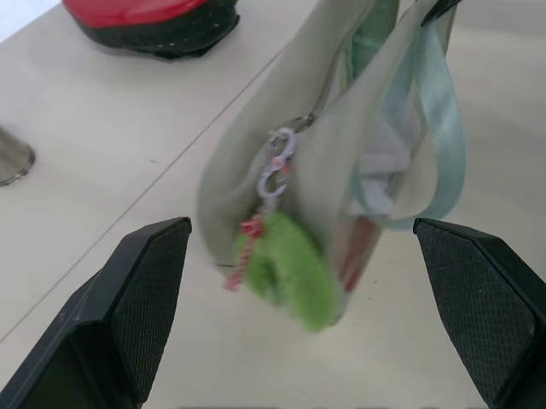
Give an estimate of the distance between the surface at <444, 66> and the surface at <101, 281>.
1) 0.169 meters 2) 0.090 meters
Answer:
1
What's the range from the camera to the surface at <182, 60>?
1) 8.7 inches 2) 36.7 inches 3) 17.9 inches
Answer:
3
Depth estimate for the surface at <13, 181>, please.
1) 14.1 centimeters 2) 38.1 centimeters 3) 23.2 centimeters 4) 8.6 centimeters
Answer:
2
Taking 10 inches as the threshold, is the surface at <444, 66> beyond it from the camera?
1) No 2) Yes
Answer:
1
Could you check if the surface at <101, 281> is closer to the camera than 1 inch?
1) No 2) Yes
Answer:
1
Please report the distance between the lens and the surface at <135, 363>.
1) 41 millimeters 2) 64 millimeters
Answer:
2
